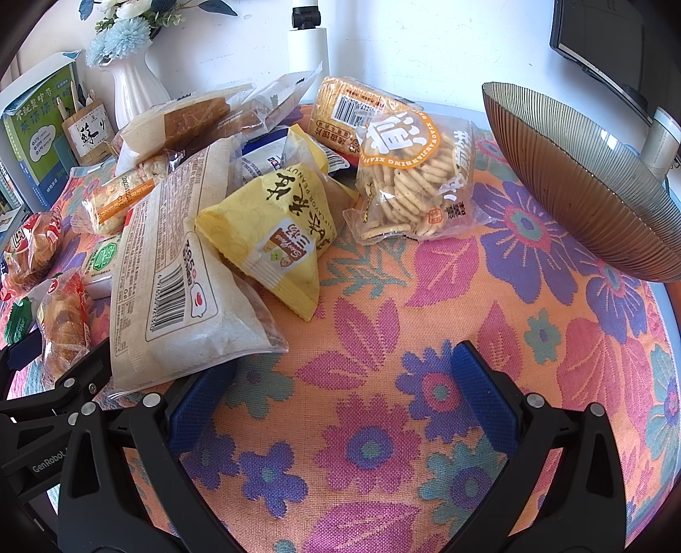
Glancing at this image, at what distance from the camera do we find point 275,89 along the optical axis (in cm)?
14.9

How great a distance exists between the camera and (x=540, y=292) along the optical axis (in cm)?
12.4

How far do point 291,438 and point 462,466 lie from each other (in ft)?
0.24

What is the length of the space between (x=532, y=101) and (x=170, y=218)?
37.0 cm

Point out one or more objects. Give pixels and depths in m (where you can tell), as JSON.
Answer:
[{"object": "large ribbed brown glass bowl", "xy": [596, 192]}, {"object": "barcode label", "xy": [170, 289], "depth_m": 0.091}, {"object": "yellow triangular peanut packet", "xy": [277, 238], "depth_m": 0.103}]

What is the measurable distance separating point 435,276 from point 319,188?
74mm

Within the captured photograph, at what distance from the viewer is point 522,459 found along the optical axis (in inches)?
1.56

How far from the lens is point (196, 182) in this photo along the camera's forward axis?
0.357 feet

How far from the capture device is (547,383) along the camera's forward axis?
93 millimetres

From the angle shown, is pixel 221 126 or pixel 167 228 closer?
pixel 167 228

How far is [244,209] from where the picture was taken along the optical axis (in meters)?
0.10

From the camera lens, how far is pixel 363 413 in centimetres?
9.5

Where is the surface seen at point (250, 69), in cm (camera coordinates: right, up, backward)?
(-13.6, 30.7, -29.2)

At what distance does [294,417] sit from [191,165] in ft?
0.44

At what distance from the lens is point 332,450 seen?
8.6 centimetres

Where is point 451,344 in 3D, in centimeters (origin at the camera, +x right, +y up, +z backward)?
(5.1, -3.4, -11.1)

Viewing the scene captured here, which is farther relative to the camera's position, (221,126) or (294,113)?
(294,113)

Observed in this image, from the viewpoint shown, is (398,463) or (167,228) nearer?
(398,463)
